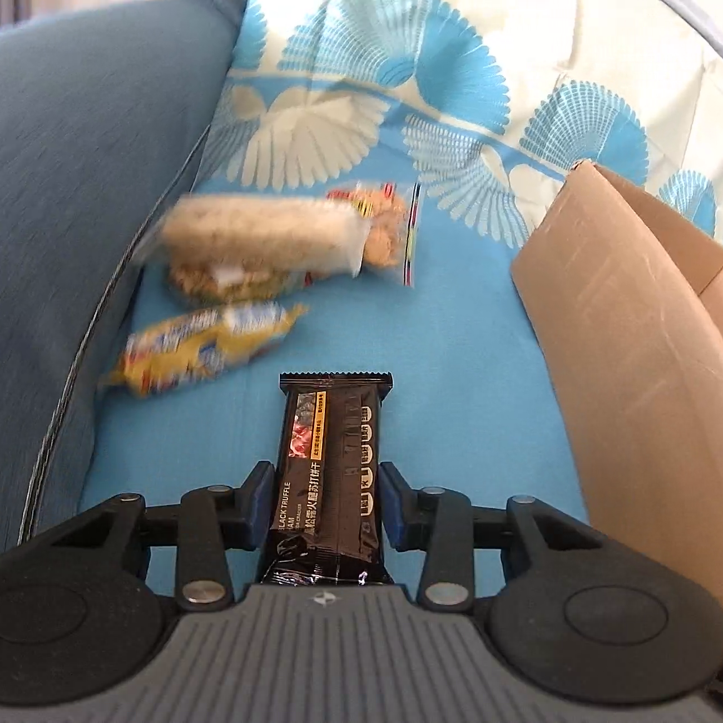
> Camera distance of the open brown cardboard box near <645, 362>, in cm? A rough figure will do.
The camera is 19 centimetres from the open brown cardboard box near <645, 362>.
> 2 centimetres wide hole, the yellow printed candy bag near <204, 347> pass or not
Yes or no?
no
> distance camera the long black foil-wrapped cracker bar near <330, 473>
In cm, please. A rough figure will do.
14 centimetres from the camera.
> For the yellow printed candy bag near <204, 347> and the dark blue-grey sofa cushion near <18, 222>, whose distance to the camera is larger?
The yellow printed candy bag.
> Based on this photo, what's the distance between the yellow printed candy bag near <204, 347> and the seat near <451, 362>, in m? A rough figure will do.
Straight line: 0.16 metres.
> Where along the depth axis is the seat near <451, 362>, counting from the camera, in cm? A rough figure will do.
Around 26 centimetres.
